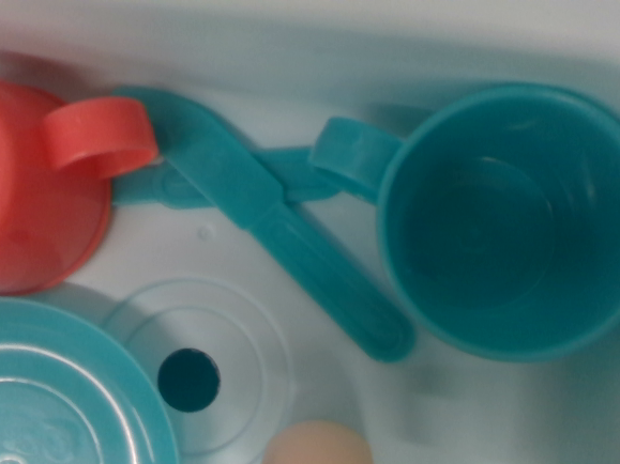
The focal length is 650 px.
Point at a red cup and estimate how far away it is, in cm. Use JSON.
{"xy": [26, 160], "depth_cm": 14.5}
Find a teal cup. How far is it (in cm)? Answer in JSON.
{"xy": [497, 198], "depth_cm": 17.5}
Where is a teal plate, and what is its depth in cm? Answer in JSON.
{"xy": [43, 401], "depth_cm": 18.2}
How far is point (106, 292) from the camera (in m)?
0.186
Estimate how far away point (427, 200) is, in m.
0.176
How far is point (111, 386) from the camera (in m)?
0.177
